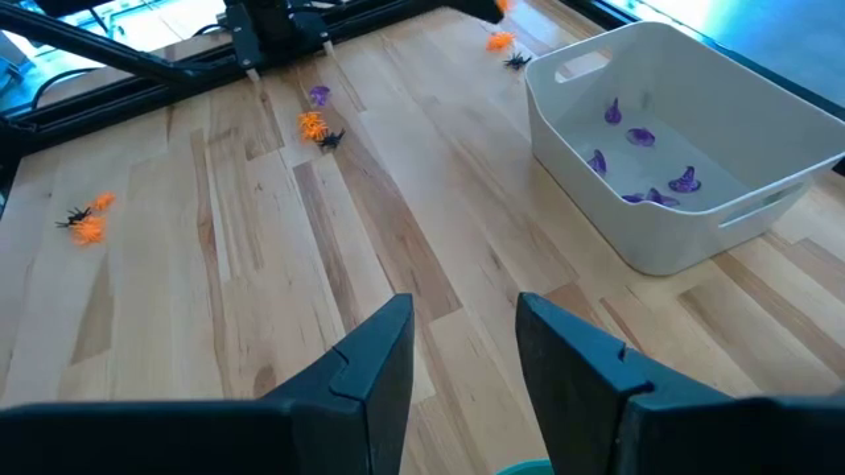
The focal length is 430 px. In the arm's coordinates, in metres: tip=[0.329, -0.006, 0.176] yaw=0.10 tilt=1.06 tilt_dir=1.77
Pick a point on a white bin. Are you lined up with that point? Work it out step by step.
White bin: at (732, 126)
Where the gripper would land if it went straight down: (504, 470)
Offset right in the picture ≈ 0.206 m
Offset up in the picture ≈ 0.229 m
Picture right, in the arm's axes = (cos(yaw), sin(yaw)) = (cos(0.10), sin(0.10)) = (0.995, 0.100)
Picture up, in the arm's axes = (-sin(yaw), cos(yaw)) = (-0.100, 0.995)
Move = offset right * picture right + offset up * picture up = 0.206 * (0.995, 0.100) + 0.229 * (-0.100, 0.995) = (0.182, 0.248) m
Goal = tip + move = (0.329, -0.006) + (0.182, 0.248) = (0.511, 0.242) m
Distance to move = sqrt(0.182^2 + 0.248^2) = 0.308 m
Lined up (within 0.02 m)? 0.308 >= 0.02, so no
